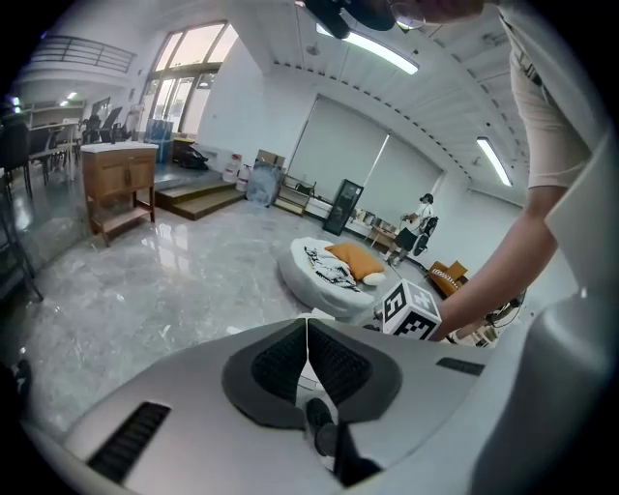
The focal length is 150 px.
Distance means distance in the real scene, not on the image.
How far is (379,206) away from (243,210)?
116.24 inches

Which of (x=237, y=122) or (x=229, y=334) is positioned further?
(x=237, y=122)

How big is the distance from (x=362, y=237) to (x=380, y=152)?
1995 millimetres

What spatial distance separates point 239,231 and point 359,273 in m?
1.364

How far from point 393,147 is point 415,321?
12.438 feet

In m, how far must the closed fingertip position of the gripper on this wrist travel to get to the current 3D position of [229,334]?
0.852

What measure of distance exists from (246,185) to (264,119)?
55.83 inches

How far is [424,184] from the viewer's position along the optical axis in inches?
112.64

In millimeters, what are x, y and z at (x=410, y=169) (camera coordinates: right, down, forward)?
(2390, -1912, 2739)

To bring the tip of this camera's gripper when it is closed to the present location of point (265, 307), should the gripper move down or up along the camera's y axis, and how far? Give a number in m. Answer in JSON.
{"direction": "down", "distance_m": 0.339}

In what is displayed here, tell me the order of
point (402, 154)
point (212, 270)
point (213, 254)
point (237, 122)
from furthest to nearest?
point (402, 154) > point (237, 122) > point (213, 254) > point (212, 270)

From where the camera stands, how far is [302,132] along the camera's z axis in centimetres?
250.5

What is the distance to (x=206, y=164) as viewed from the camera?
242.3 cm

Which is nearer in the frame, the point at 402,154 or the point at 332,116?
the point at 332,116

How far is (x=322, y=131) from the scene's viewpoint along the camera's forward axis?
2.504 meters

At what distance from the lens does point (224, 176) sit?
2.401 meters

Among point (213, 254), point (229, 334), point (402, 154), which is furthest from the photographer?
point (402, 154)

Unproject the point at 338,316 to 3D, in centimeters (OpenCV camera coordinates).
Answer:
(22.3, 48.9, 102.4)

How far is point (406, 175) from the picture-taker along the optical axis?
2810 mm

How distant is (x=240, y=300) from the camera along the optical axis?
915 mm

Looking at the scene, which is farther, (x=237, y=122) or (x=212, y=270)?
(x=237, y=122)

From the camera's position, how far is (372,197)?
310.8cm

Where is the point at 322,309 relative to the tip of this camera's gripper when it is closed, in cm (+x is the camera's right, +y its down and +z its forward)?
(9.5, 36.8, 89.3)

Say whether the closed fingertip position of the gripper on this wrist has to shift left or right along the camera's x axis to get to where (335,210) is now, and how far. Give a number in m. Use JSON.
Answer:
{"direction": "right", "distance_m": 0.496}

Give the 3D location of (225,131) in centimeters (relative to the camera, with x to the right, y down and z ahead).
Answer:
(-171.0, -250.8, 228.5)

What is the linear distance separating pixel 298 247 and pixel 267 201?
5.459ft

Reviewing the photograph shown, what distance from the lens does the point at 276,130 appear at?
2366 millimetres
